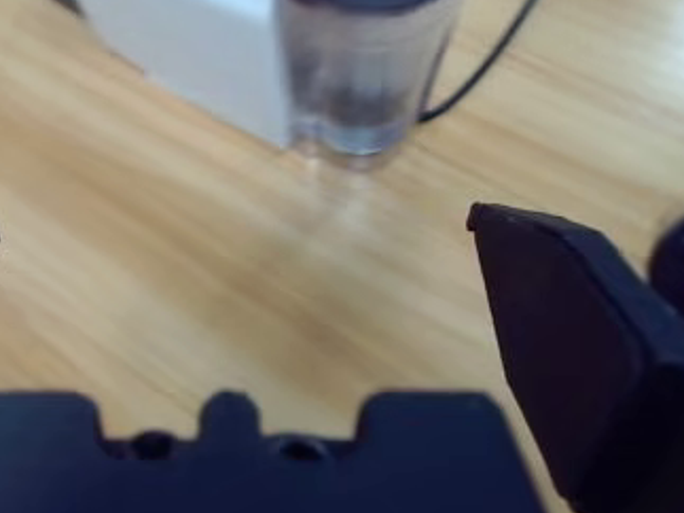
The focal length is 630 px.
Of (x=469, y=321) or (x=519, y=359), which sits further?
(x=469, y=321)

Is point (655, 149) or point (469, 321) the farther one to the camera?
point (655, 149)

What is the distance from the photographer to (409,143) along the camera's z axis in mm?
441

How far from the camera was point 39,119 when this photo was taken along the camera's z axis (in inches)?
17.30

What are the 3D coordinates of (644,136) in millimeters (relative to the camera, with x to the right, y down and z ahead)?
(192, -78, 446)

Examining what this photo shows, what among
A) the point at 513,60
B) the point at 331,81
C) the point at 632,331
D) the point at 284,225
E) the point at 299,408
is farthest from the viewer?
the point at 513,60

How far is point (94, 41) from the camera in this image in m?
0.461

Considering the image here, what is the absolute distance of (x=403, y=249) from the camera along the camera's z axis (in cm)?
41.8

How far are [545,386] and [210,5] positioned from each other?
27.8 cm

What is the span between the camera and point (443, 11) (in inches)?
11.79

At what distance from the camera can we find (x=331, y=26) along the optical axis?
0.948 feet

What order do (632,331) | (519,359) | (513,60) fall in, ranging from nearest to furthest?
(632,331), (519,359), (513,60)

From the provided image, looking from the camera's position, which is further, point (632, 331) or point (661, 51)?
point (661, 51)

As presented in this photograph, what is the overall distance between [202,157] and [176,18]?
0.359 feet

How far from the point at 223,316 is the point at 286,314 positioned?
41 mm

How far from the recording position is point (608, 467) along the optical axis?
0.088 m

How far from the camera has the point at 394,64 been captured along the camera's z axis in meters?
0.323

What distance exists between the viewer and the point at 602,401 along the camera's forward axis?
0.086 metres

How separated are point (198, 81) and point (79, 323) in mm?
180

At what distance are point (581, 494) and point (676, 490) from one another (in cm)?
1.3

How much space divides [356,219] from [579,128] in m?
0.158

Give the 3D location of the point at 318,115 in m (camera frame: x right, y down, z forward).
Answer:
(-0.014, -0.085, 0.383)

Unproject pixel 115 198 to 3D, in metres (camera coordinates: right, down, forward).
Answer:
(-0.158, -0.041, 0.423)
